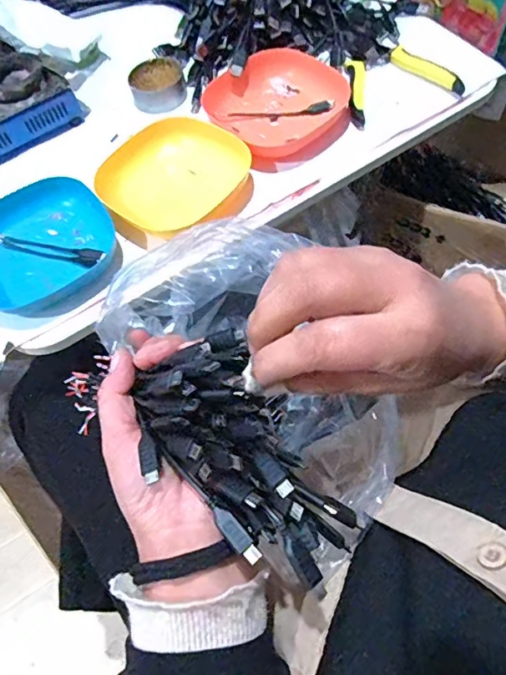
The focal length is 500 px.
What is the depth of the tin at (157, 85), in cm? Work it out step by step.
Edges: (128, 85), (186, 85)
True size ≈ 6.6 cm
Size in the image = 186 − 128 = 58 px
Distance from the camera = focal length × true size ÷ size in the image = 500 × 6.6 ÷ 58 = 56.9 cm
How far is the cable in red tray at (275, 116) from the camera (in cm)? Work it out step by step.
Edges: (228, 117), (333, 103)
True size ≈ 11.5 cm
Size in the image = √((333 − 228)² + (117 − 103)²) = 106 px
Distance from the camera = focal length × true size ÷ size in the image = 500 × 11.5 ÷ 106 = 54.2 cm
